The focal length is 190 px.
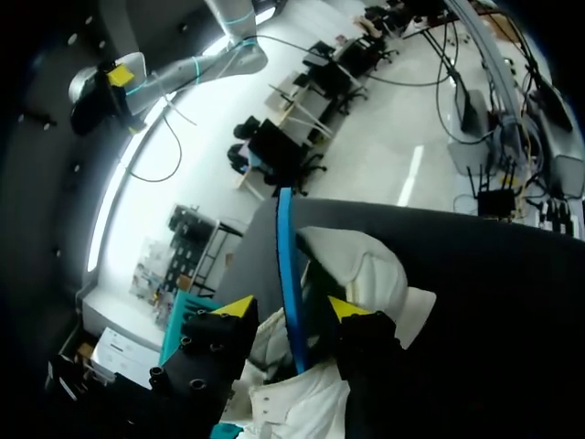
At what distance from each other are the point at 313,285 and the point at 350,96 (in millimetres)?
3235

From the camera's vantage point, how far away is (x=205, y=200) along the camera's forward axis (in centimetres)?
277.5

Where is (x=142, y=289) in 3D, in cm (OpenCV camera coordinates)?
(-265.1, 113.9, 247.7)

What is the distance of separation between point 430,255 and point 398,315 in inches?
3.08

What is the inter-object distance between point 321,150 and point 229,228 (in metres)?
1.788

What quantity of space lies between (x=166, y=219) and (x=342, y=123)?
308.1 centimetres

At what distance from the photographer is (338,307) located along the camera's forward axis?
0.306 ft

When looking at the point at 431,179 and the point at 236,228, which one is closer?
the point at 431,179

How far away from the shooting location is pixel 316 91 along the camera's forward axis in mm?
2518

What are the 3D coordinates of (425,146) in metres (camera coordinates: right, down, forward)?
(0.948, -0.557, 1.066)

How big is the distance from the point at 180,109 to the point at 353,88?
114.31 inches

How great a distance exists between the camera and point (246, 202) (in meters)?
3.036

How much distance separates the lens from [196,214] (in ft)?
7.689

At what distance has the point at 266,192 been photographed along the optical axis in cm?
303.7

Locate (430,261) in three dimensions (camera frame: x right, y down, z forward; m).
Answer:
(0.126, 0.034, 0.143)

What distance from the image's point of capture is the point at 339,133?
7.956 feet

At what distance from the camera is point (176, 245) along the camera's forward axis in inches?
91.07

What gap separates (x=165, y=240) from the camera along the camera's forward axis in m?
2.598

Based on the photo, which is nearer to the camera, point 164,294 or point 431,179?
point 431,179

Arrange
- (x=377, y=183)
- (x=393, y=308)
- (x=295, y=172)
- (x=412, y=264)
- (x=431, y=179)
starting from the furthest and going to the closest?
(x=295, y=172) → (x=377, y=183) → (x=431, y=179) → (x=412, y=264) → (x=393, y=308)

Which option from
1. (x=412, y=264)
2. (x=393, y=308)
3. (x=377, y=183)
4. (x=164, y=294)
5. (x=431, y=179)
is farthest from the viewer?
(x=164, y=294)

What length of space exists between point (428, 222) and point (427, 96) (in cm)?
201.1

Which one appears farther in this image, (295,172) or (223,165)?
(223,165)
